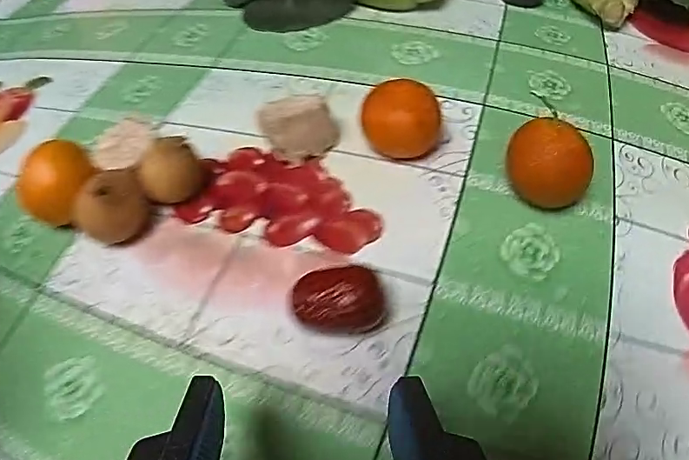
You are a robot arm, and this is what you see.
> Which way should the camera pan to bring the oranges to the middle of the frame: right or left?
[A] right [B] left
A
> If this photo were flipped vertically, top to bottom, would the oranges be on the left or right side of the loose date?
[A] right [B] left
A
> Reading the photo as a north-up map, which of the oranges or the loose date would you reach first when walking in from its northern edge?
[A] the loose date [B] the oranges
B
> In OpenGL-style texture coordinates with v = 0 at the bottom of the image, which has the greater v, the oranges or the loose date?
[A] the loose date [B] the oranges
B
